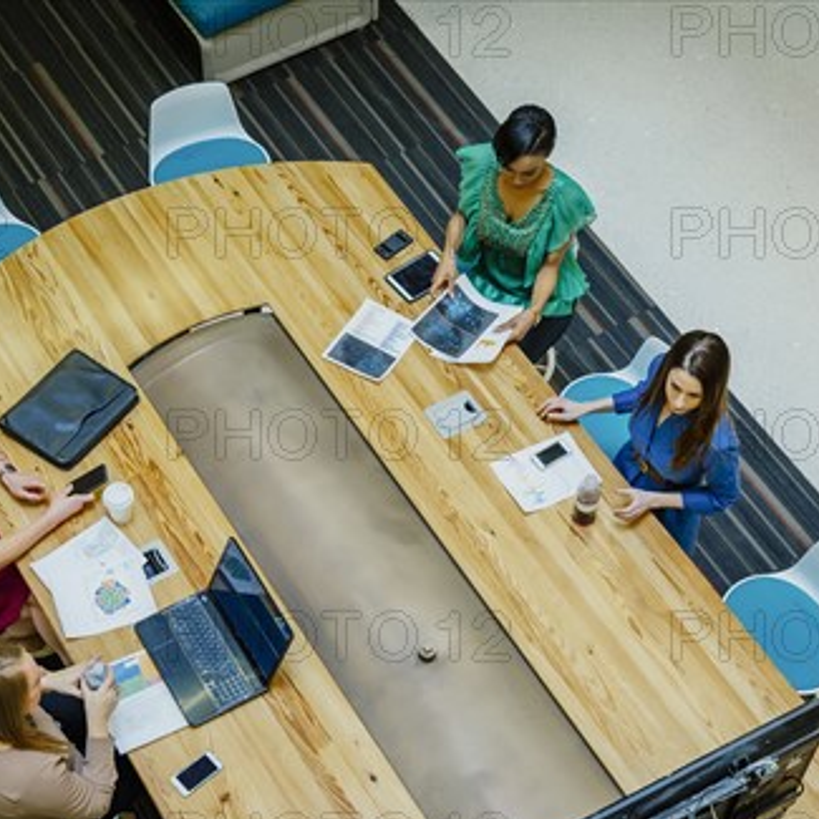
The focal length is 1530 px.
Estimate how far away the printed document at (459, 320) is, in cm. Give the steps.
Edges: (429, 304), (504, 348)
Real size ~ 29.4 cm
Size in pixels = sqrt((504 - 429)**2 + (348 - 304)**2) = 87 px
Depth = focal length * real size / size in pixels = 1530 * 29.4 / 87 = 517.0 cm
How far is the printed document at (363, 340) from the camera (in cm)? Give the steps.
Edges: (395, 311), (350, 372)
Real size ~ 25.3 cm
Size in pixels = sqrt((395 - 350)**2 + (372 - 311)**2) = 76 px
Depth = focal length * real size / size in pixels = 1530 * 25.3 / 76 = 509.3 cm
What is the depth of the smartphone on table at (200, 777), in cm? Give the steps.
Edges: (176, 790), (217, 758)
Real size ~ 14.6 cm
Size in pixels = sqrt((217 - 176)**2 + (790 - 758)**2) = 52 px
Depth = focal length * real size / size in pixels = 1530 * 14.6 / 52 = 429.6 cm
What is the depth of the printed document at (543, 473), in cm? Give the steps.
Edges: (505, 490), (585, 456)
Real size ~ 28.0 cm
Size in pixels = sqrt((585 - 505)**2 + (490 - 456)**2) = 87 px
Depth = focal length * real size / size in pixels = 1530 * 28.0 / 87 = 492.4 cm
